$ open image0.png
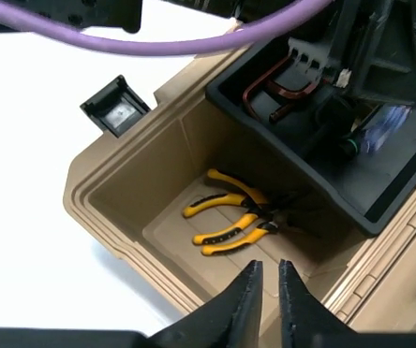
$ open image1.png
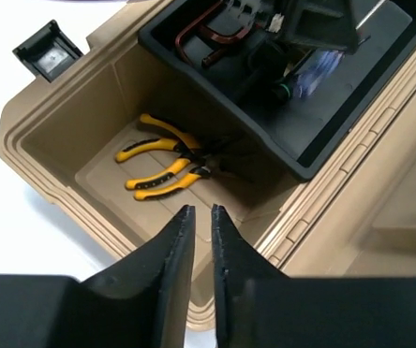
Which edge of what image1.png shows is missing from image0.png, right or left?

Right.

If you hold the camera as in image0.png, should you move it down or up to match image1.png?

Down.

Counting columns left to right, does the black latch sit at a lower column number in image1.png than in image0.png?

Yes.

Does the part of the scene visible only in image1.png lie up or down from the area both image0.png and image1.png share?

Down.

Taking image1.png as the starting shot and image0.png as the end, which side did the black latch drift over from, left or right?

Left.

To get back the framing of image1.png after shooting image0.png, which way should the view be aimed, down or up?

Down.

